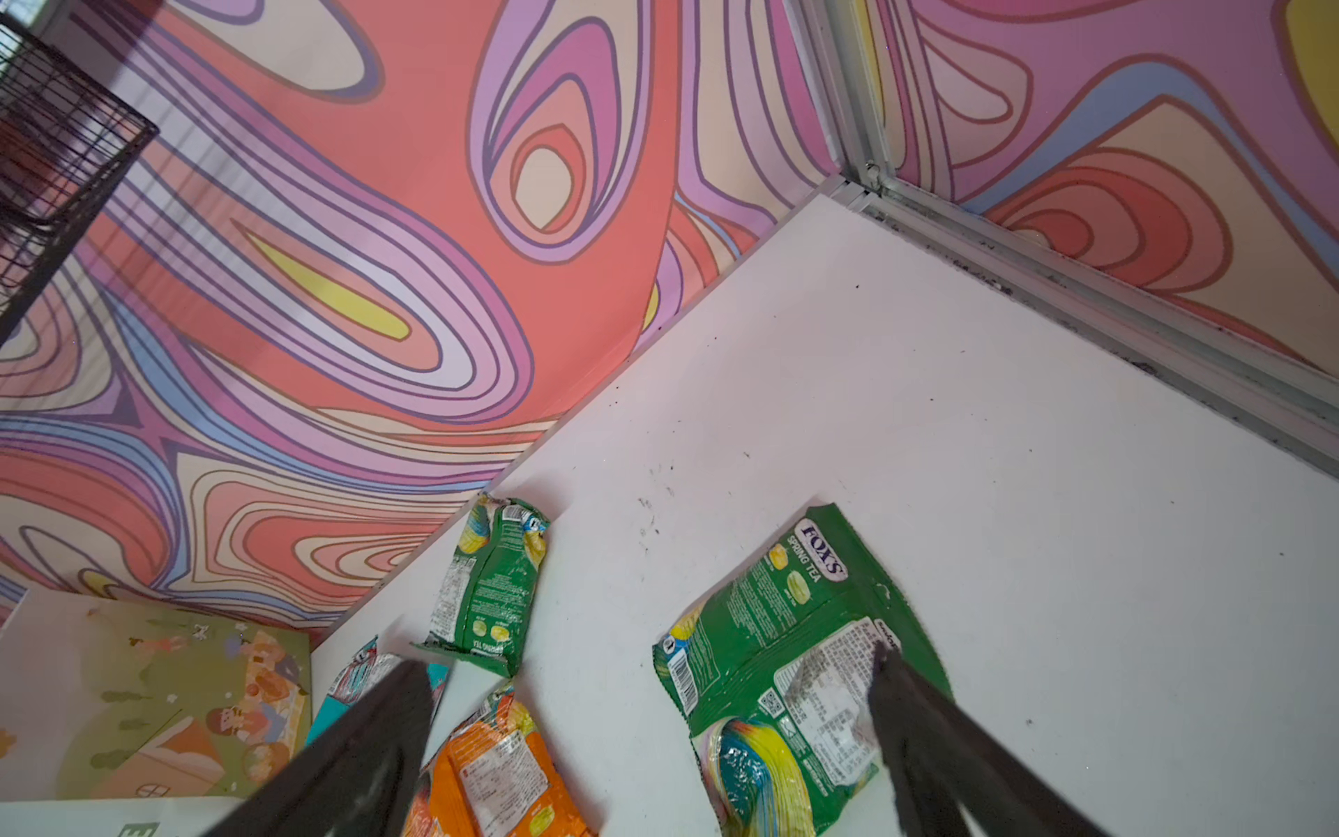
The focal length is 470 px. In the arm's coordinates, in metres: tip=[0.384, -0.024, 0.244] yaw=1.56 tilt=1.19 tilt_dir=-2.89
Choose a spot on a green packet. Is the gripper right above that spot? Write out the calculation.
Green packet: pixel (764, 660)
Spot straight below the gripper: (884, 758)
Gap right in the picture ≈ -0.048 m
Gap up in the picture ≈ 0.043 m
Picture right, in the arm's axes = (cos(yaw), sin(yaw)) = (cos(1.56), sin(1.56)) = (0.011, 1.000)
Picture up, in the arm's axes = (-sin(yaw), cos(yaw)) = (-1.000, 0.011)
Move = gap right × picture right + gap up × picture up = -0.048 × (0.011, 1.000) + 0.043 × (-1.000, 0.011) = (-0.044, -0.048) m
Goal = tip + move = (0.384, -0.024) + (-0.044, -0.048) = (0.340, -0.072) m
Distance to move = √((-0.044)² + (-0.048)²) = 0.065 m
Lined up (within 0.02 m)? 0.065 ≥ 0.02, so no
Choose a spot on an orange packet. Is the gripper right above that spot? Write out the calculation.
Orange packet: pixel (490, 789)
Spot straight below the gripper: (884, 758)
Gap right in the picture ≈ -0.269 m
Gap up in the picture ≈ -0.013 m
Picture right, in the arm's axes = (cos(yaw), sin(yaw)) = (cos(1.56), sin(1.56)) = (0.011, 1.000)
Picture up, in the arm's axes = (-sin(yaw), cos(yaw)) = (-1.000, 0.011)
Move = gap right × picture right + gap up × picture up = -0.269 × (0.011, 1.000) + (-0.013) × (-1.000, 0.011) = (0.010, -0.269) m
Goal = tip + move = (0.384, -0.024) + (0.010, -0.269) = (0.394, -0.293) m
Distance to move = √(0.010² + (-0.269)²) = 0.269 m
Lined up (within 0.02 m)? 0.269 ≥ 0.02, so no
